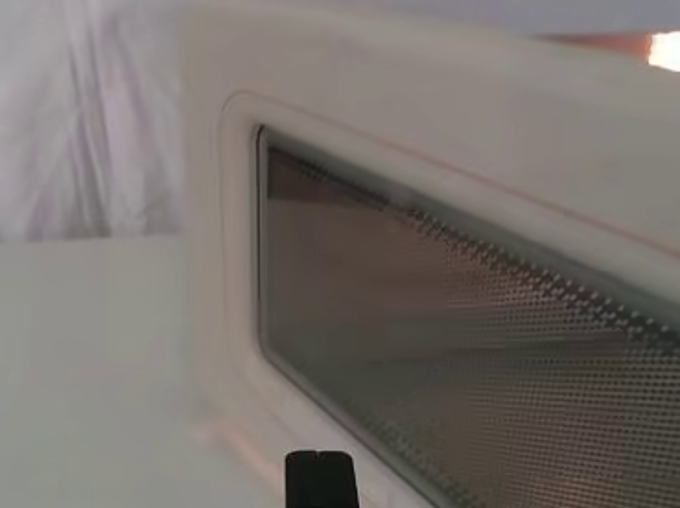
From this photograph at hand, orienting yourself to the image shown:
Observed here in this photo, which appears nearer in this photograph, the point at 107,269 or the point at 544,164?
the point at 544,164

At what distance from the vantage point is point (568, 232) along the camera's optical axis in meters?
0.213

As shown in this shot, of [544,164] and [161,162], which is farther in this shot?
[161,162]

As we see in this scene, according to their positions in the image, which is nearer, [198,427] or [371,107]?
[371,107]

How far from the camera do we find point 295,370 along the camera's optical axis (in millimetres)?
361

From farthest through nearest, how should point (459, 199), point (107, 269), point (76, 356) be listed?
point (107, 269)
point (76, 356)
point (459, 199)

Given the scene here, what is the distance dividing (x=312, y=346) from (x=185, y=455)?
0.130 m

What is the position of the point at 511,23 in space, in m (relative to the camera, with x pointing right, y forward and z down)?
(0.085, 0.368, -0.116)

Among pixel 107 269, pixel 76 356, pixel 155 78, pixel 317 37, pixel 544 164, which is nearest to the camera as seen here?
pixel 544 164

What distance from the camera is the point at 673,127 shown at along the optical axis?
18.0 centimetres

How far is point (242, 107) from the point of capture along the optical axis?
329 mm

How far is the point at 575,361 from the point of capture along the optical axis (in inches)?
9.13

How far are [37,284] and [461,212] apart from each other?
45.0 cm

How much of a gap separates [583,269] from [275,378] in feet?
0.644

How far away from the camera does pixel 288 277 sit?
13.49 inches

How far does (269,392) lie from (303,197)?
121 millimetres

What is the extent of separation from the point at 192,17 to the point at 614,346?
0.236 m

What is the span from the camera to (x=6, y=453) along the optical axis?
0.414 meters

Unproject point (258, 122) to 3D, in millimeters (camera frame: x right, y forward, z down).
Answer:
(-37, 323, -59)

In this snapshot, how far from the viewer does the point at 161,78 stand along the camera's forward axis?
68.3 cm

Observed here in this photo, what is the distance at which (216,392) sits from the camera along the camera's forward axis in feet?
1.421

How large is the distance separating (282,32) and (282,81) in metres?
0.020

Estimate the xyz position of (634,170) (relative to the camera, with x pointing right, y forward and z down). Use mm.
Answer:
(74, 190, -21)
